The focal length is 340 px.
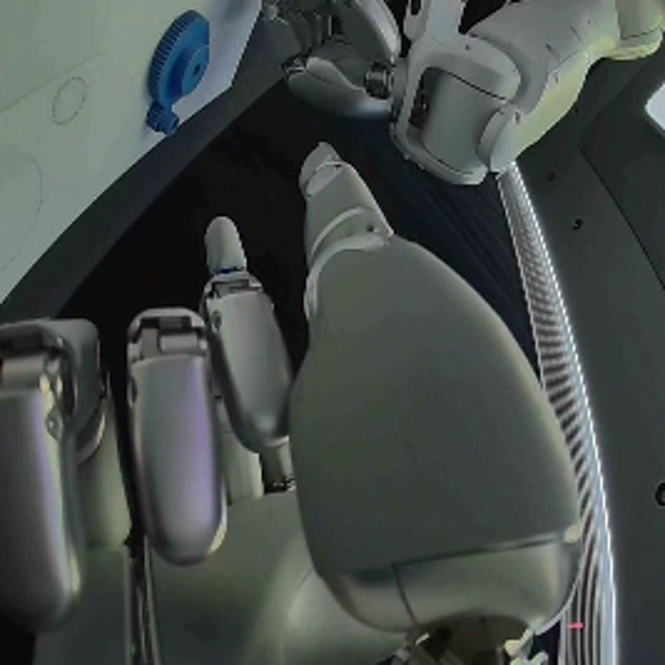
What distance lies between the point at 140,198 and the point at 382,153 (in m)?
1.321

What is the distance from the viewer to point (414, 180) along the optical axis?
1511 millimetres

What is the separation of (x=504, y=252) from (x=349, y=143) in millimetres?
1151

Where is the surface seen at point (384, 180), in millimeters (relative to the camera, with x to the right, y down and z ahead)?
(224, -509, 1335)

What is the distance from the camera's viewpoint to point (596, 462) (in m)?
1.059

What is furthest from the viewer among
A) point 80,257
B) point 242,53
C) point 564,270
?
point 564,270

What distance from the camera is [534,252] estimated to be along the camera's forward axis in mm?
1791

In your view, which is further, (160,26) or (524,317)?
(524,317)

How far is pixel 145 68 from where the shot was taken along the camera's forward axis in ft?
0.545

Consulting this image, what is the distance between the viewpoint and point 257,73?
427 millimetres

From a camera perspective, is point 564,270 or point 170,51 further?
point 564,270

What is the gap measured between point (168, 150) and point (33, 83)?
0.236 m

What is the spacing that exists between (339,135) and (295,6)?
1.099m

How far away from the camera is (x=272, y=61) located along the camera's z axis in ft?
1.485

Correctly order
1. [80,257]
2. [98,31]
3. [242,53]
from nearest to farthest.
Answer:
[98,31] < [80,257] < [242,53]

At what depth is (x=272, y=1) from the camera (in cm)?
22.3

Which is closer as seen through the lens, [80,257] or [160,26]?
[160,26]

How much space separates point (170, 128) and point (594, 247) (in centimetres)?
195.3

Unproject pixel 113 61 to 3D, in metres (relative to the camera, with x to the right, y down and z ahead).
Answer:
(-0.119, -0.116, 0.132)

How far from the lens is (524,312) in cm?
170.2

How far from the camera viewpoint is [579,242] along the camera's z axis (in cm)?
153.5

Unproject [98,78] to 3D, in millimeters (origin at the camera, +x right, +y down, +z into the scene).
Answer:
(-125, -107, 130)

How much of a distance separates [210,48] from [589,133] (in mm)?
2504
